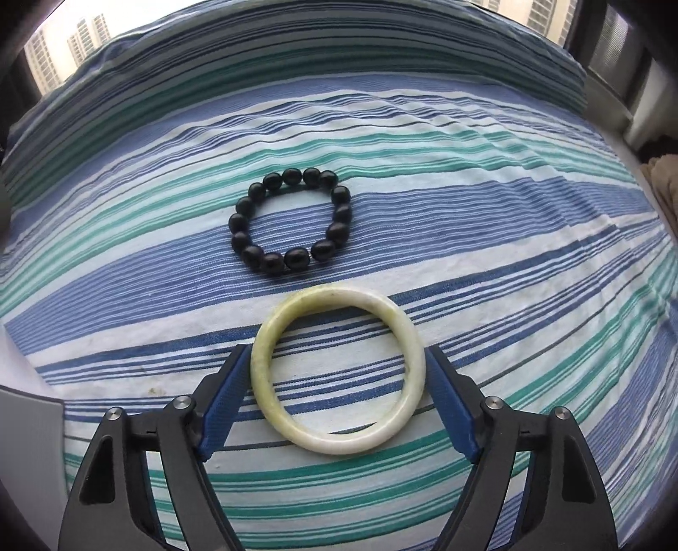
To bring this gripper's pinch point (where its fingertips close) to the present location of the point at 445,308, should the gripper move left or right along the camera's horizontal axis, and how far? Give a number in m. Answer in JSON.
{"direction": "right", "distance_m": 0.050}

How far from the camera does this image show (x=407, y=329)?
0.342 ft

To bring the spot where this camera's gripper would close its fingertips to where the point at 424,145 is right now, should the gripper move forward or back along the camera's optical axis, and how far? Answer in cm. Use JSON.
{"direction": "forward", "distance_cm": 2.8}

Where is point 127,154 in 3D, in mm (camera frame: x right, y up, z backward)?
(-203, 124, -172)

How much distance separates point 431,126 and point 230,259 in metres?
0.174

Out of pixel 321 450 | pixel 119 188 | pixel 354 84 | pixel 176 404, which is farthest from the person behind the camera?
pixel 354 84

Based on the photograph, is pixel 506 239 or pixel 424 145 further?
pixel 424 145

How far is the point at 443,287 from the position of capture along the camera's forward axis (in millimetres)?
116

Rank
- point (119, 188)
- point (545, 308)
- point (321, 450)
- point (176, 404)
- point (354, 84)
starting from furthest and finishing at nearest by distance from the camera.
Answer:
point (354, 84)
point (119, 188)
point (545, 308)
point (321, 450)
point (176, 404)

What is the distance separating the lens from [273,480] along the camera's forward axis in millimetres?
82

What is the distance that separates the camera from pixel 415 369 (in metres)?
0.098

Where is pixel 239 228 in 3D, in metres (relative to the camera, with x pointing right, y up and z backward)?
(-0.050, 0.028, -0.128)

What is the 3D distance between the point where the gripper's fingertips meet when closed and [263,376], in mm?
44

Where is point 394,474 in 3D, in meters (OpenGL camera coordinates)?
(0.023, -0.077, -0.082)

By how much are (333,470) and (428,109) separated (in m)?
0.257

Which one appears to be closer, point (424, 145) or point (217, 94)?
point (424, 145)

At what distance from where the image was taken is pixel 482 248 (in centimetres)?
12.5

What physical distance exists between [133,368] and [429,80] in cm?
36.3

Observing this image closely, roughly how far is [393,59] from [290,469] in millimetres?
391

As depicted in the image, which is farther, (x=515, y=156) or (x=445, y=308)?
(x=515, y=156)

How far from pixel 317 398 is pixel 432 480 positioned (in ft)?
0.207

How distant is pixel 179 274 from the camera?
0.118 metres

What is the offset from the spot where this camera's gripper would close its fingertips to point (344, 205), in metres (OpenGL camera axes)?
(0.004, 0.074, -0.002)

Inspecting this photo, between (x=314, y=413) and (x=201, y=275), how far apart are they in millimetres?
84

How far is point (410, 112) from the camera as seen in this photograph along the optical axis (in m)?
0.179

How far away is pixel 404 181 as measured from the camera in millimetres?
143

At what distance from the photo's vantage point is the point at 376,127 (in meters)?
0.168
